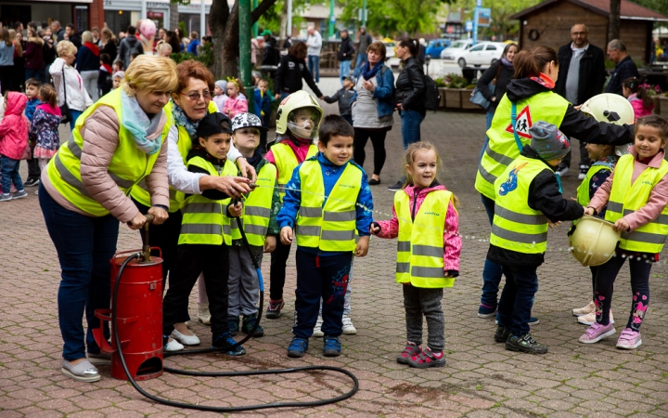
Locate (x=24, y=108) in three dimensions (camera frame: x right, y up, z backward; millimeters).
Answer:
(-4040, 1314, -10562)

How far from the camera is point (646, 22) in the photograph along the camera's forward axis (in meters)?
23.8

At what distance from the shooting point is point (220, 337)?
205 inches

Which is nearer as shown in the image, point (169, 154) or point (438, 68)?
point (169, 154)

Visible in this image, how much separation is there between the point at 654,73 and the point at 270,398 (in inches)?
643

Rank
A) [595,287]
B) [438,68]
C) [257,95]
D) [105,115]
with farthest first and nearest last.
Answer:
[438,68], [257,95], [595,287], [105,115]

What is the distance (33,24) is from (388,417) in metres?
21.6

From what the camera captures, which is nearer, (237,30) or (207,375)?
(207,375)

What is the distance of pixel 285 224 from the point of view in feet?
16.8

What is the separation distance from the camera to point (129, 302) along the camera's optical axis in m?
4.57

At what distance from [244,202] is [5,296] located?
2301 millimetres

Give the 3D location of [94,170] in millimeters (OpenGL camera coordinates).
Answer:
(-1272, 204, -4289)

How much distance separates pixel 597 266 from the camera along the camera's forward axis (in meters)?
5.64

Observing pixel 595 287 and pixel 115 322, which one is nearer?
pixel 115 322

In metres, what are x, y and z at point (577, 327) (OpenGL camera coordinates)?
(1.79, -0.87, -5.93)

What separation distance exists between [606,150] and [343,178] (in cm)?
197

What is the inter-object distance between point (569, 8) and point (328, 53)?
2202 centimetres

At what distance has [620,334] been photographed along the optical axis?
5695 mm

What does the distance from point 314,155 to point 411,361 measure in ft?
4.93

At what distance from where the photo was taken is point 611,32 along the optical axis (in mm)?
18188

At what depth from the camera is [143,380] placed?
4.69 m

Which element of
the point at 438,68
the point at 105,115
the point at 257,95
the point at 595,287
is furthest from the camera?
the point at 438,68

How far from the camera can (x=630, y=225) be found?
207 inches
